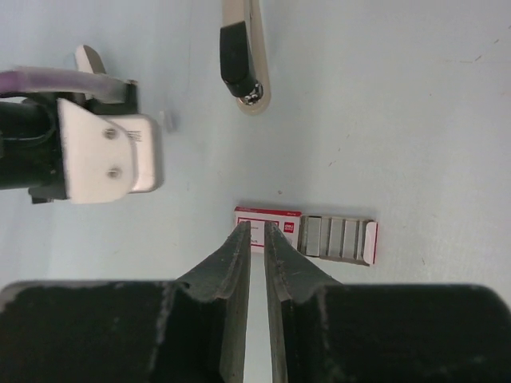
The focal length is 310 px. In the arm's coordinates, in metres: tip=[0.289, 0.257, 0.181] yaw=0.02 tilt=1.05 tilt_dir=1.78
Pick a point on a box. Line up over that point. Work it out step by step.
Box: pixel (286, 219)
Going straight down, the gripper lands at: (311, 232)
Offset right in the picture: about -0.023 m
Offset up in the picture: about 0.012 m
Picture right, in the arm's axes = (cos(yaw), sin(yaw)) = (cos(0.02), sin(0.02)) = (1.000, 0.020)
Picture up, in the arm's axes = (-sin(yaw), cos(yaw)) = (-0.020, 1.000)
Move = offset right * picture right + offset up * picture up = -0.023 * (1.000, 0.020) + 0.012 * (-0.020, 1.000) = (-0.023, 0.012) m
New position = tip + move = (0.289, 0.257) + (-0.023, 0.012) = (0.266, 0.269) m
Distance to move = sqrt((-0.023)^2 + 0.012^2) = 0.026 m
Already lined up (within 0.02 m)? 0.026 >= 0.02, so no
